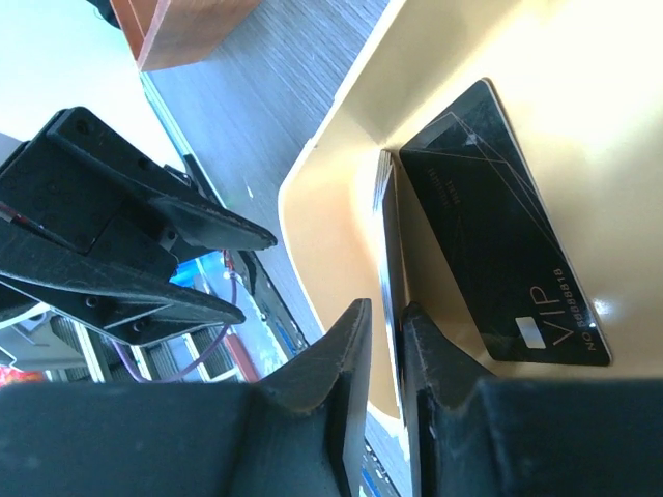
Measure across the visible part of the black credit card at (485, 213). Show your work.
True size ≈ 8.5 cm
Edges: (441, 114), (553, 362)
Apparent size = sqrt((553 - 441)^2 + (362 - 114)^2) = 272 px
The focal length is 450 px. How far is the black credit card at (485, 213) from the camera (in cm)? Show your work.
Depth = focal length * true size / apparent size = 450 * 8.5 / 272 = 14.1 cm
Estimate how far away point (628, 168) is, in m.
0.096
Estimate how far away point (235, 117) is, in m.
0.345
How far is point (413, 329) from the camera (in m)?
0.111
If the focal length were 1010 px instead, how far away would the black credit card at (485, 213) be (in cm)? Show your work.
Depth = focal length * true size / apparent size = 1010 * 8.5 / 272 = 31.6 cm
